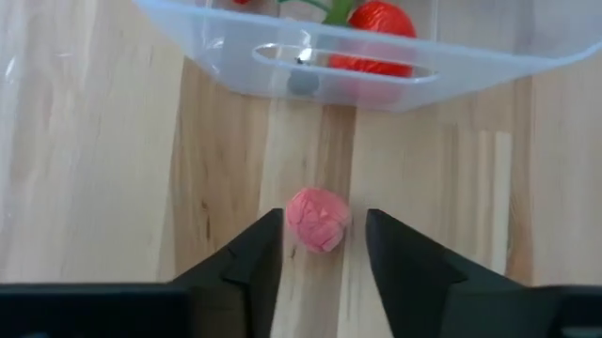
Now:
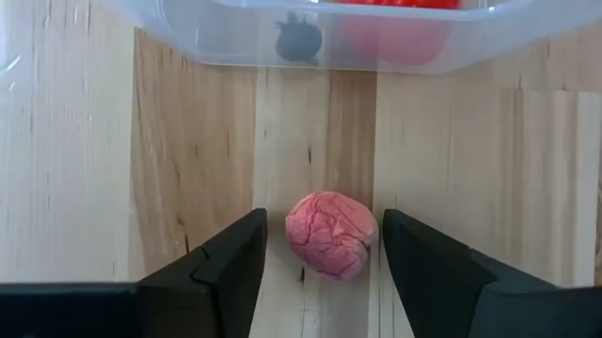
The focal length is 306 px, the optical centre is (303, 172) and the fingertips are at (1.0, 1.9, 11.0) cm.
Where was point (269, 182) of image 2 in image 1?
[274, 180]
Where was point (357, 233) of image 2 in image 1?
[337, 216]
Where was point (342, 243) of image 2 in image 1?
[325, 223]
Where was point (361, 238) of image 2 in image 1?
[339, 220]
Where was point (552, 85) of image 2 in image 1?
[478, 126]
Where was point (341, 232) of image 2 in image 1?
[325, 215]
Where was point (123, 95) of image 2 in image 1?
[170, 109]
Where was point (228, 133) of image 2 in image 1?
[246, 144]
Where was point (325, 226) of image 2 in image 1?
[314, 211]
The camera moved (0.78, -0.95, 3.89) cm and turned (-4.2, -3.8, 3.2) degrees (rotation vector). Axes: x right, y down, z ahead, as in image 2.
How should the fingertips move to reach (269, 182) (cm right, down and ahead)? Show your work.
In image 1: (274, 180)
Lens distortion: small
Corrected for the turn = (274, 180) rotated by (4.2, 3.8, -3.2) degrees = (294, 159)
Shift in x = 294 − 269 = 25 px
Pixels from centre = 294 − 303 = -9 px
Depth = (focal length × move right − pixels from centre × move ahead) ÷ shift = (306 × 0.78 − (-9) × 3.89) ÷ 25 = (238.68 − (-35.01)) ÷ 25 = 273.69 ÷ 25 = 10.9 cm
Right of the camera = (x − centre x) × depth ÷ focal length = (269 − 303) × 10.9 ÷ 306 = -1.2 cm
Down from the camera = (y − centre y) × depth ÷ focal length = (182 − 172) × 10.9 ÷ 306 = 0.4 cm
Offset = (right, down, depth) − fingertips = (-1.2, 0.4, 10.9) − (1.0, 1.9, 11.0) = (-2.2, -1.5, -0.1) cm
Between the fingers? maybe
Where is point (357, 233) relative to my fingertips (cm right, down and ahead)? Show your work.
In image 1: (337, 216)
Lens distortion: small
Corrected for the turn = (337, 216) rotated by (4.2, 3.8, -3.2) degrees = (359, 191)
Shift in y = 191 − 233 = -42 px
Pixels from centre = 191 − 172 = 19 px
Depth = (focal length × move down − pixels from centre × move ahead) ÷ shift = (306 × (-0.95) − 19 × 3.89) ÷ (-42) = (-290.7 − 73.91) ÷ (-42) = -364.61 ÷ (-42) = 8.7 cm
Right of the camera = (x − centre x) × depth ÷ focal length = (357 − 303) × 8.7 ÷ 306 = 1.5 cm
Down from the camera = (y − centre y) × depth ÷ focal length = (233 − 172) × 8.7 ÷ 306 = 1.7 cm
Offset = (right, down, depth) − fingertips = (1.5, 1.7, 8.7) − (1.0, 1.9, 11.0) = (0.5, -0.2, -2.3) cm
Between the fingers? yes
